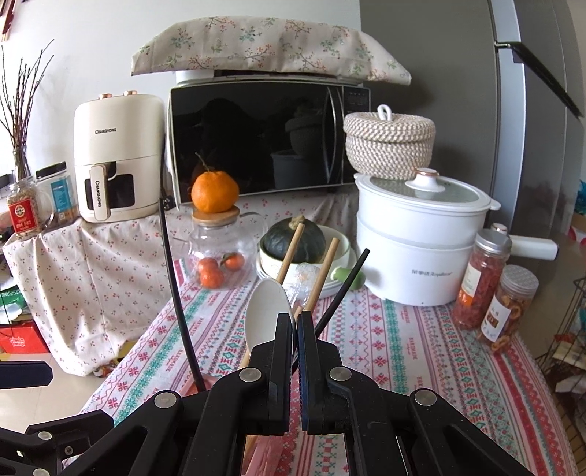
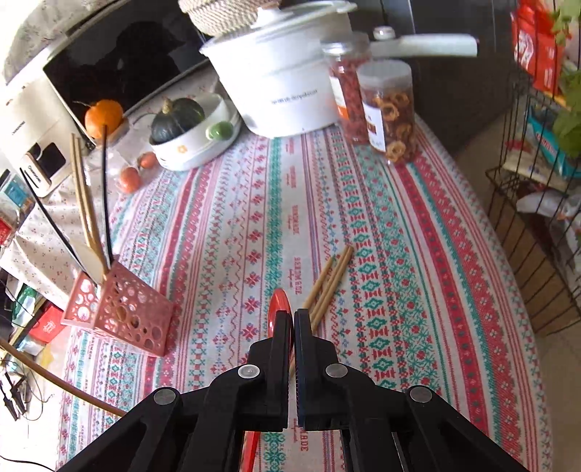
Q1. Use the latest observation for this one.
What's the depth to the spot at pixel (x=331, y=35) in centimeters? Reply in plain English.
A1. The distance from the camera to the spot at pixel (x=331, y=35) is 25.7 centimetres.

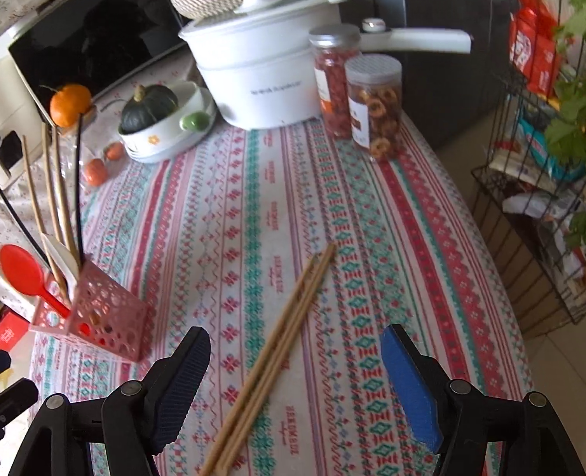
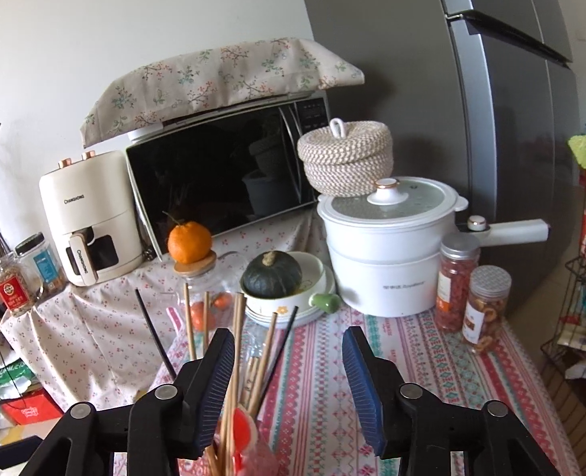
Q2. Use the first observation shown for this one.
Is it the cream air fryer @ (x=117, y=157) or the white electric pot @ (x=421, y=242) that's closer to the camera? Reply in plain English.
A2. Out of the cream air fryer @ (x=117, y=157) and the white electric pot @ (x=421, y=242), closest to the camera is the white electric pot.

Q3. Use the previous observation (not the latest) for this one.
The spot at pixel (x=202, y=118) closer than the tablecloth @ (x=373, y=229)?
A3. no

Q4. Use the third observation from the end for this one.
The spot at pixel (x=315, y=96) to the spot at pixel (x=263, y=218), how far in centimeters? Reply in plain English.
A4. distance from the spot at pixel (x=315, y=96) to the spot at pixel (x=263, y=218) is roughly 18.2 centimetres

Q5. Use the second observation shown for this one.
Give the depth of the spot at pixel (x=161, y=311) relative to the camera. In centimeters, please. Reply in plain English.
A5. Measured from the camera, the spot at pixel (x=161, y=311) is 26.8 centimetres away.

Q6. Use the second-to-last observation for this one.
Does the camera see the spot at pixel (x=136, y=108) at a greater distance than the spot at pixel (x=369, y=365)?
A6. yes

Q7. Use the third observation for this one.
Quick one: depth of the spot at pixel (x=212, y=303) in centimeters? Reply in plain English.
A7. From the look of it, the spot at pixel (x=212, y=303) is 26.9 centimetres from the camera.

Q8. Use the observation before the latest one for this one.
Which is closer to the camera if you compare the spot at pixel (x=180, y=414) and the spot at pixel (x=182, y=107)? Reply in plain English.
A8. In the depth comparison of the spot at pixel (x=180, y=414) and the spot at pixel (x=182, y=107), the closer one is the spot at pixel (x=180, y=414).

